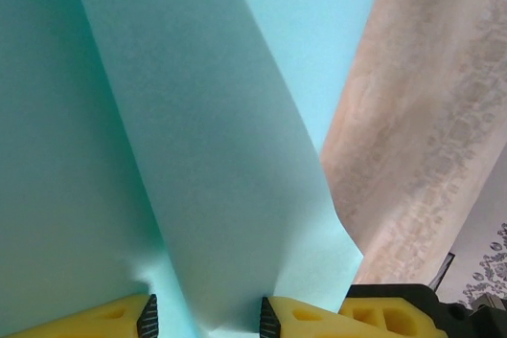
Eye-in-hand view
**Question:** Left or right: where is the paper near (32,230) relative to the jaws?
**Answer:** left

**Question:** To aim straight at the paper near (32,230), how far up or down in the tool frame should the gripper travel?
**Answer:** up by 4 centimeters

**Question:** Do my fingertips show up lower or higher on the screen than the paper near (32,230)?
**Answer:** lower

